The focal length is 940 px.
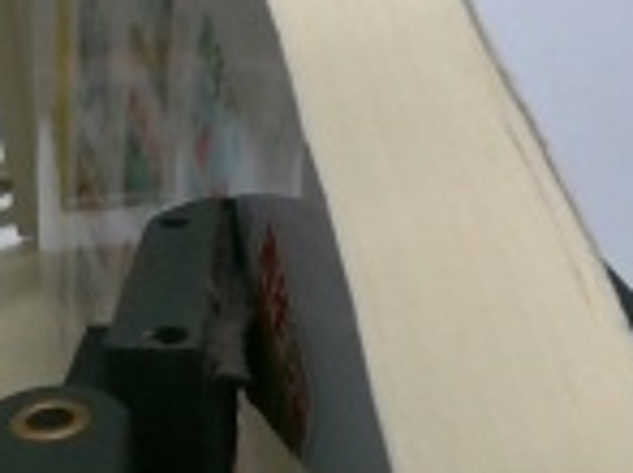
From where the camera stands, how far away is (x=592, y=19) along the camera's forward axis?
22.39 inches

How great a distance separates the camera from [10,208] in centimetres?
37.6

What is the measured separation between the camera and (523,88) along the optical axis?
0.514 meters

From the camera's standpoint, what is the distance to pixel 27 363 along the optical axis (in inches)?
13.97

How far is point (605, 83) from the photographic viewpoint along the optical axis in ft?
1.726

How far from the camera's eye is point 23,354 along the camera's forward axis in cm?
35.7

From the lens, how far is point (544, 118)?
19.68 inches
